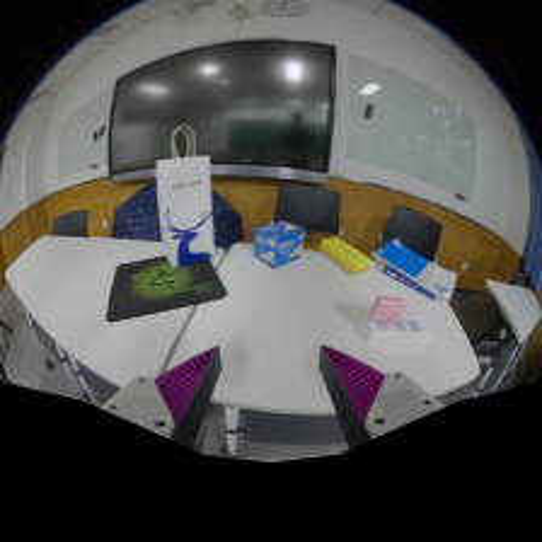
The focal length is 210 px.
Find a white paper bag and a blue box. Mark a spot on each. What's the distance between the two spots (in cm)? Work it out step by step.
White paper bag: at (187, 199), depth ≈ 47.0 cm
Blue box: at (279, 243), depth ≈ 54.1 cm
Gap across the image ≈ 24.8 cm
Depth gap = 54.1 - 47.0 = 7.1 cm
Total distance = sqrt(gap across the image^2 + depth gap^2) = sqrt(24.8^2 + 7.1^2) = 25.8 cm
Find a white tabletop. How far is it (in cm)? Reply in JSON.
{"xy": [279, 303], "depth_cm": 46.0}
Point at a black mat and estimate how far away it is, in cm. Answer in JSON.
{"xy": [163, 286], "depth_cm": 45.9}
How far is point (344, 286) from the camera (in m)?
0.532
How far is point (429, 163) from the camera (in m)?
1.226
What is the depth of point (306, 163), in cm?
132.4
